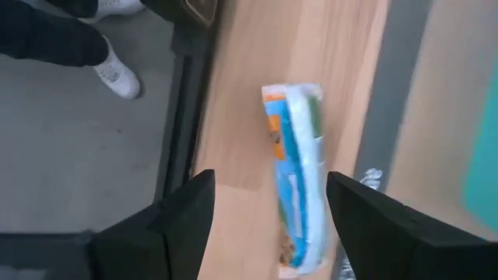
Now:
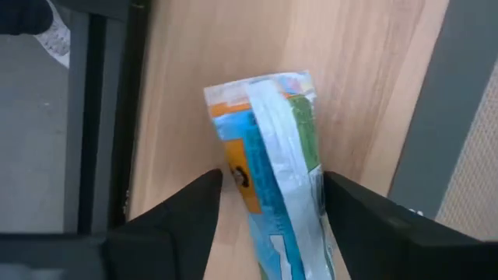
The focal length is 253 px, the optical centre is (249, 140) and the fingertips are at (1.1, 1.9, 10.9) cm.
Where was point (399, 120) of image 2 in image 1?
[358, 112]
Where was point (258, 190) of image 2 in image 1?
[284, 145]
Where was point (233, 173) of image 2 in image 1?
[271, 135]
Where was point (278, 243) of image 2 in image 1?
[293, 179]
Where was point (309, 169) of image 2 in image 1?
[315, 136]
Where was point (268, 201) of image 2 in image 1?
[289, 153]
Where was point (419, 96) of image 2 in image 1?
[369, 97]
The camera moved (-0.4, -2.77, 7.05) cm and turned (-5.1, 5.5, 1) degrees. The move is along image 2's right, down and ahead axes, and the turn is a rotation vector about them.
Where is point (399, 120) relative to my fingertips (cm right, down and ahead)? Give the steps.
Same point in image 1: (358, 112)
Lens distortion: small
With the camera's turn undone = (358, 112) rotated by (5.1, -5.5, -1) degrees = (331, 89)
Shift in x = 331 - 399 = -68 px
Pixels from centre = 331 - 249 = 82 px
Depth = (focal length × move right - pixels from centre × move ahead) / shift = (253 × (-0.4) - 82 × 7.05) / (-68) = (-101.2 - 578.1) / (-68) = -679.3 / (-68) = 10.0 cm
Right of the camera = (x - centre x) × depth / focal length = (399 - 249) × 10.0 / 253 = 5.9 cm
Down from the camera = (y - centre y) × depth / focal length = (120 - 140) × 10.0 / 253 = -0.8 cm
From the fingertips = (right, down, depth) - fingertips = (5.9, -0.8, 10.0) - (1.1, 1.9, 10.9) = (4.8, -2.7, -0.9) cm
Would closing now pinch that exact spot? no
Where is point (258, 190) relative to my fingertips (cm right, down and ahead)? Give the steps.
Same point in image 1: (284, 145)
Lens distortion: small
With the camera's turn undone = (284, 145) rotated by (5.1, -5.5, -1) degrees = (259, 122)
Shift in y = 122 - 190 = -68 px
Pixels from centre = 122 - 140 = -18 px
Depth = (focal length × move down - pixels from centre × move ahead) / shift = (253 × (-2.77) - (-18) × 7.05) / (-68) = (-700.81 - (-126.9)) / (-68) = -573.91 / (-68) = 8.4 cm
Right of the camera = (x - centre x) × depth / focal length = (258 - 249) × 8.4 / 253 = 0.3 cm
Down from the camera = (y - centre y) × depth / focal length = (190 - 140) × 8.4 / 253 = 1.7 cm
From the fingertips = (right, down, depth) - fingertips = (0.3, 1.7, 8.4) - (1.1, 1.9, 10.9) = (-0.8, -0.2, -2.5) cm
Would closing now pinch that exact spot? maybe
